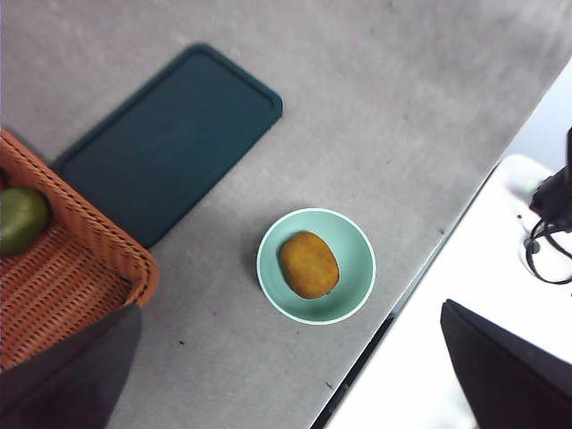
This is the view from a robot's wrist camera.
Between the spot at pixel (x=326, y=29) and the spot at pixel (x=529, y=286), the one more in the foreground is the spot at pixel (x=529, y=286).
The spot at pixel (x=6, y=189) has a depth from the camera of 17.9 inches.
The 3D distance between the spot at pixel (x=6, y=189) and the spot at pixel (x=241, y=29) comes to 14.4 inches.
The distance between the camera and the spot at pixel (x=245, y=154) comes out to 20.1 inches.
Straight-line distance, the spot at pixel (x=256, y=118) to the spot at pixel (x=529, y=286): 15.0 inches.
The distance between the camera and the spot at pixel (x=472, y=180) comes out to 20.0 inches.
The camera sees the spot at pixel (x=256, y=118) at a depth of 20.7 inches.
The spot at pixel (x=241, y=29) sits 22.9 inches from the camera.
